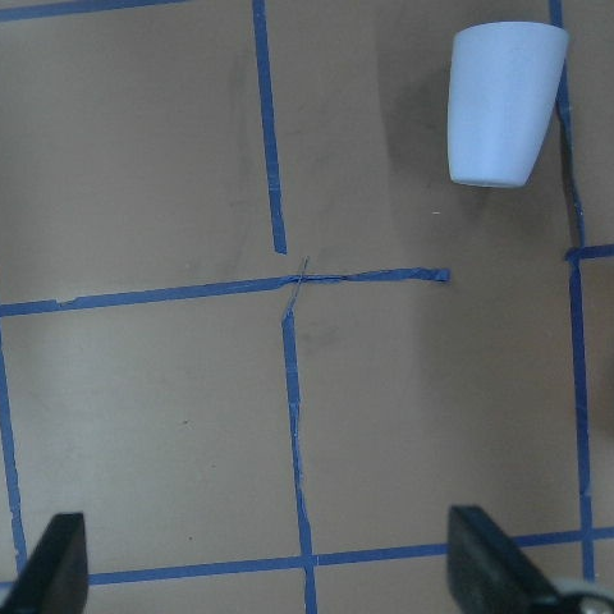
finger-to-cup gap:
394 mm
